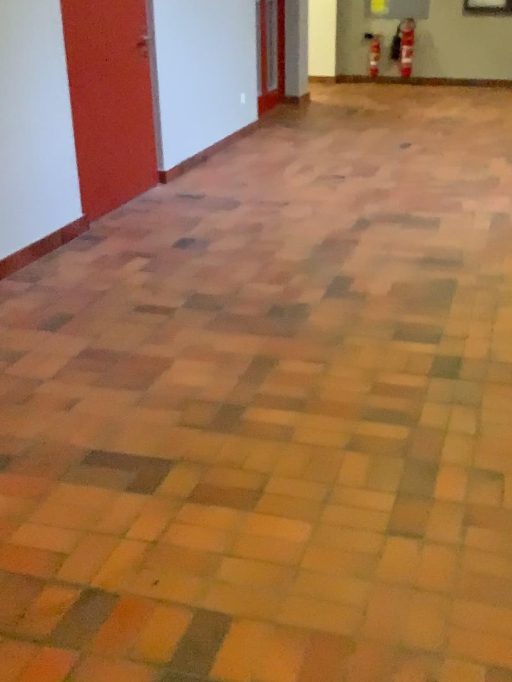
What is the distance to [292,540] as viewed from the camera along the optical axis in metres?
2.42

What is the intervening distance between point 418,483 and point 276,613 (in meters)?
0.71

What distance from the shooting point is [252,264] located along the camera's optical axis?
4.51 m

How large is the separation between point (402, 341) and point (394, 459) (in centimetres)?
92

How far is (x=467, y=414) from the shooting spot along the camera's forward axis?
9.91ft

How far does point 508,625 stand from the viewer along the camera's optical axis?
2.08 metres

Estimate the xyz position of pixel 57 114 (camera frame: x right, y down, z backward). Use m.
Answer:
(-1.08, -1.24, -4.72)

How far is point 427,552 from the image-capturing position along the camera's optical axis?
2341 mm

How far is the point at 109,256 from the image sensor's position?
15.3ft

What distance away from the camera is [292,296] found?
4086 mm

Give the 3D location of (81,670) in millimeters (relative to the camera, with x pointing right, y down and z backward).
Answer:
(-393, 745, -2002)

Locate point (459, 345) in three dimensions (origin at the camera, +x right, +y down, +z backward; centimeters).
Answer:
(85, 2, -355)

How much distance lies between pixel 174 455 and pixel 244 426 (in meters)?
0.28

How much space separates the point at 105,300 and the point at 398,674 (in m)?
2.56

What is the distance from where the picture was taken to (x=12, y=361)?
138 inches

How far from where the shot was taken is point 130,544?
242 centimetres
